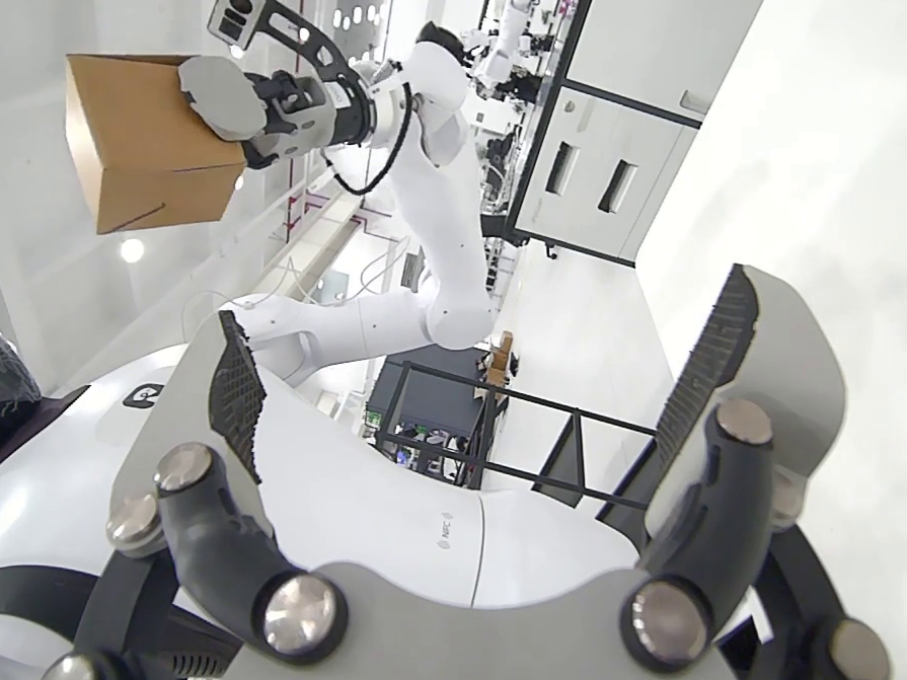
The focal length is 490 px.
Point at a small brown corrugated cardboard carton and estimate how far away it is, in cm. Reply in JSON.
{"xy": [147, 160], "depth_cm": 27.8}
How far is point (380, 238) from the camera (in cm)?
643.7
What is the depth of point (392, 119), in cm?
44.6
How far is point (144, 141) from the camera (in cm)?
28.0
